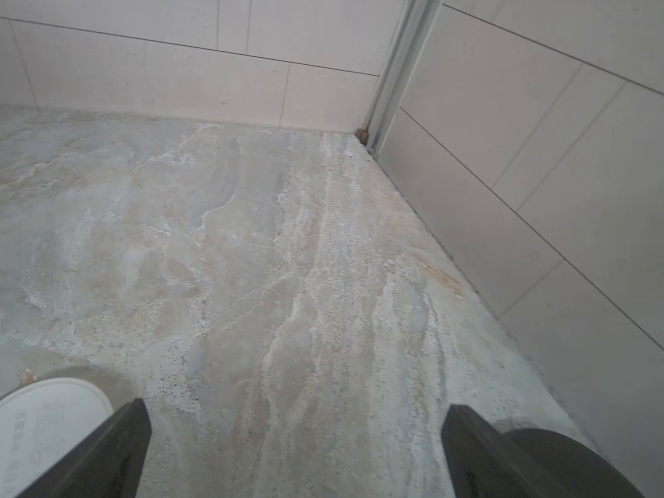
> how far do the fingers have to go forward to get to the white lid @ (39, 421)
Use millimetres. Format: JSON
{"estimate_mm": 38}
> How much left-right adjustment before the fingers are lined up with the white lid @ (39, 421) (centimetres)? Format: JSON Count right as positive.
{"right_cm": -12.9}
